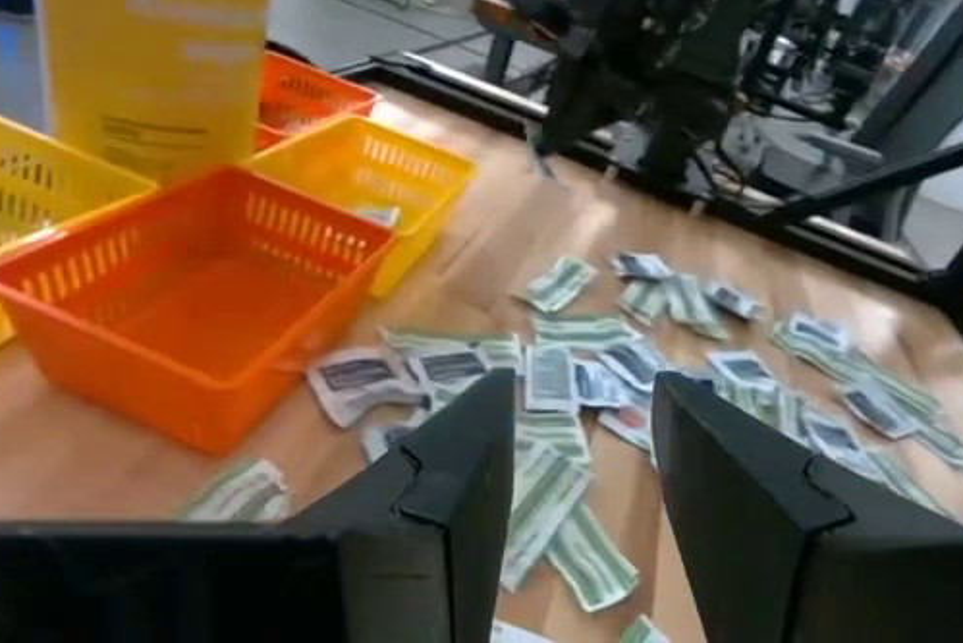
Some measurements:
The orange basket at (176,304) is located 30.8 centimeters from the end effector's fingertips.
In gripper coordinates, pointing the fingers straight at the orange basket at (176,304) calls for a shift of 20.5 centimeters to the left and 6.2 centimeters down.
